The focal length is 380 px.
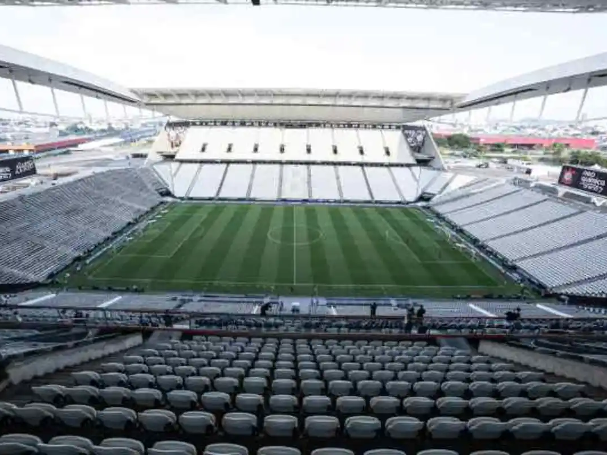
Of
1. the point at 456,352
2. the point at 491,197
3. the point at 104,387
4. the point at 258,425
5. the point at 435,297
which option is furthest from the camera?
the point at 491,197

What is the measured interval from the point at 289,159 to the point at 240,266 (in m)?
30.8

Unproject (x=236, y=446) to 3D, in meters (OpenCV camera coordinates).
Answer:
(-0.73, 2.37, 4.09)

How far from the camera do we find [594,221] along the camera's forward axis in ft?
95.0

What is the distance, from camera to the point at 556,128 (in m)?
47.7

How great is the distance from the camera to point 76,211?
107 feet

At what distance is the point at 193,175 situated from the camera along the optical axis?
4952cm

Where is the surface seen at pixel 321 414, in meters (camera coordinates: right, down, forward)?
(0.26, 2.80, 5.68)

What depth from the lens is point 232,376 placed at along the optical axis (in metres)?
6.97

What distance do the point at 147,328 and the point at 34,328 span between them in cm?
290

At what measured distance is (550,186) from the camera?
125 ft

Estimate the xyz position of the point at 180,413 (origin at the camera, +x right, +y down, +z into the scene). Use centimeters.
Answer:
(-183, 277, 559)

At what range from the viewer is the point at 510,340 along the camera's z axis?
11.0m

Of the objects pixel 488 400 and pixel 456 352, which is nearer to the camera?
pixel 488 400

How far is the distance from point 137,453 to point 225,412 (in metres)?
2.01

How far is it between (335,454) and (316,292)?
61.5ft

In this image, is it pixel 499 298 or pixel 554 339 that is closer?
pixel 554 339

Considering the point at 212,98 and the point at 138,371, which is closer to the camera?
the point at 138,371

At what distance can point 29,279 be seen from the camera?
22.5 m

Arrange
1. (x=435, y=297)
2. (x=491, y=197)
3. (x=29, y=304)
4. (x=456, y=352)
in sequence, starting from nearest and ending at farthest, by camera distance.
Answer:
1. (x=456, y=352)
2. (x=29, y=304)
3. (x=435, y=297)
4. (x=491, y=197)

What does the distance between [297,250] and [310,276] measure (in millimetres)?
4541

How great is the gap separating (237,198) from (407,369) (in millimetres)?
38613

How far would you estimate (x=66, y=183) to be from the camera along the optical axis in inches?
1394
